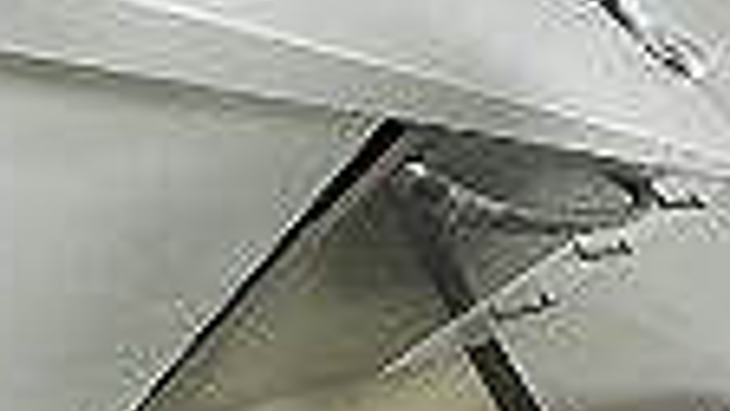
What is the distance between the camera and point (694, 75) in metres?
1.241

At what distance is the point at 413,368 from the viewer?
1.551m

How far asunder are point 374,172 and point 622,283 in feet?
3.677

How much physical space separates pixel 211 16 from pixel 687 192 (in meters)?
1.086

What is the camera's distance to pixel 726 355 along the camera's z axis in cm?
127.1

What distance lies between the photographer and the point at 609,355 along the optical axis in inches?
56.39

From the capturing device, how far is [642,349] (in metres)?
1.382

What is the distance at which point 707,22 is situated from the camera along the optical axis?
4.216ft

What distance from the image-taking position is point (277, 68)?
31.4 cm

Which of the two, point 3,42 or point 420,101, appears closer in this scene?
point 3,42

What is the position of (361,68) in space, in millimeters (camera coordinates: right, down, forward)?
(-2, -79, 348)

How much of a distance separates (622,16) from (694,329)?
0.698m

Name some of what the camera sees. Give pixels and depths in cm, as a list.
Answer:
- drawer handle [681,205]: 110.1 cm

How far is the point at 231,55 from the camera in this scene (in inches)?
11.49

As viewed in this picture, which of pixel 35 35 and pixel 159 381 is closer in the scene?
pixel 35 35

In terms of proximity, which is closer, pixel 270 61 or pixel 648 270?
pixel 270 61

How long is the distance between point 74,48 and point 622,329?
4.662 feet

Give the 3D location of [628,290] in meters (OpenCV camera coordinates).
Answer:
(0.621, 0.201, 1.399)
